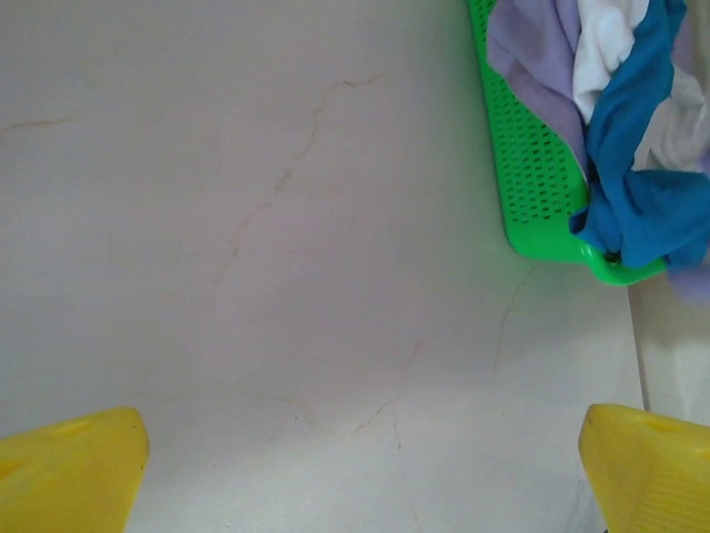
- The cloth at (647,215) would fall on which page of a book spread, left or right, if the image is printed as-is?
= right
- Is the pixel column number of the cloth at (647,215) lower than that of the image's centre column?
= no
